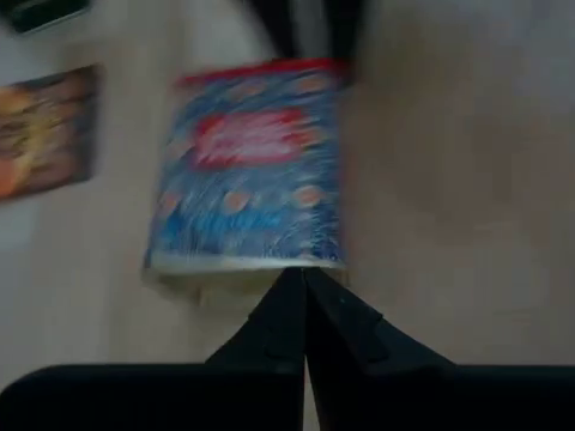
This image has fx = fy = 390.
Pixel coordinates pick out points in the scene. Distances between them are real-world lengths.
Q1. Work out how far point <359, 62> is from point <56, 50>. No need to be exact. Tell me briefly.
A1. About 190 millimetres apart.

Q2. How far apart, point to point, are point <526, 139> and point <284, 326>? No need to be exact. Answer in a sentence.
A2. The distance is about 156 millimetres.

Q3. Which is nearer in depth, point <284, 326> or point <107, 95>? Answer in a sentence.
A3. Point <284, 326> sits closer.

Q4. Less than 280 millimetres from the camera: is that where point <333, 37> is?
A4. Yes.

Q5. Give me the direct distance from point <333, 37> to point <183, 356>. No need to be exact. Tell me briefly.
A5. Close to 145 millimetres.

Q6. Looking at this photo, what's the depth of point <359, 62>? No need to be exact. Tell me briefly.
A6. Around 204 millimetres.

